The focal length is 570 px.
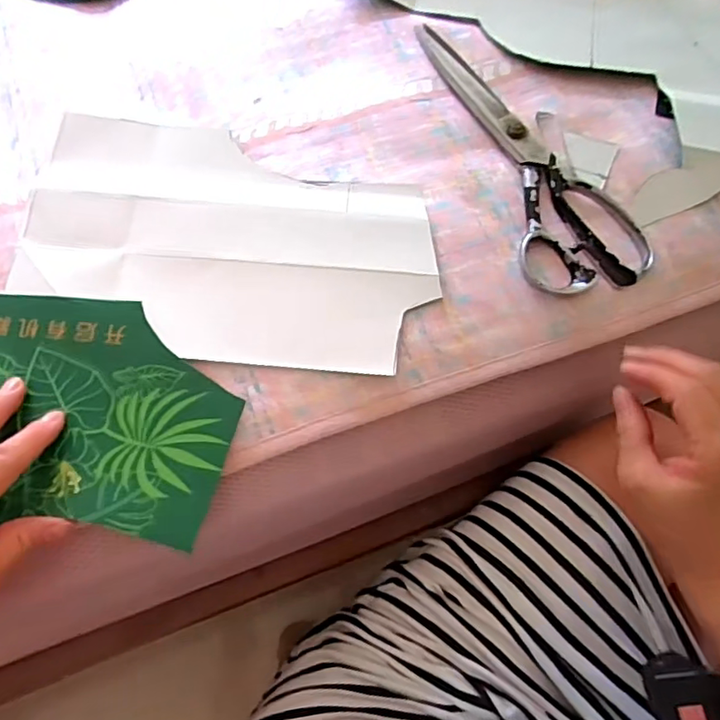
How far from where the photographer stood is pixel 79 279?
37.7 cm

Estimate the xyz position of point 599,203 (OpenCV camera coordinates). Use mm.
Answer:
(174, -114, 415)

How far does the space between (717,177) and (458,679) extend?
395mm

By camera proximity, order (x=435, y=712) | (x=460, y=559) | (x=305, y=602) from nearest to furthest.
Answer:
(x=435, y=712) < (x=460, y=559) < (x=305, y=602)

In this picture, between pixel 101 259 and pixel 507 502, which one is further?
pixel 507 502

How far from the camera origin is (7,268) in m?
0.38

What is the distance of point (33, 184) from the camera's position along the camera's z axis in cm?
40.9

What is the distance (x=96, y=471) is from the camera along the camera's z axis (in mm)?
340

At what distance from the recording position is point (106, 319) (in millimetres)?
365

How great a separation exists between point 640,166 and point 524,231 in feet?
0.36

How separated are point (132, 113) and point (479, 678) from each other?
1.543ft

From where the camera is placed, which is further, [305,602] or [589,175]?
[305,602]

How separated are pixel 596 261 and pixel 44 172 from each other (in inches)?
15.67

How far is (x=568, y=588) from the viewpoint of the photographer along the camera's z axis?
38.2cm

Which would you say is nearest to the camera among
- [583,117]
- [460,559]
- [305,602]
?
[460,559]

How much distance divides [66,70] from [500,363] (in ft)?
1.35

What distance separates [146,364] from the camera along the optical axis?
0.36 metres

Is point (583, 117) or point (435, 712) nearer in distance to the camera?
point (435, 712)

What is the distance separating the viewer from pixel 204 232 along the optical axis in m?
0.40

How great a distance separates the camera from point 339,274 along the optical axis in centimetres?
39.1

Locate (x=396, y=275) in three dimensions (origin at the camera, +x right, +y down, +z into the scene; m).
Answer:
(0.025, -0.057, 0.384)

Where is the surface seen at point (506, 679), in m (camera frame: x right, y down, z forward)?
(0.095, 0.206, 0.370)
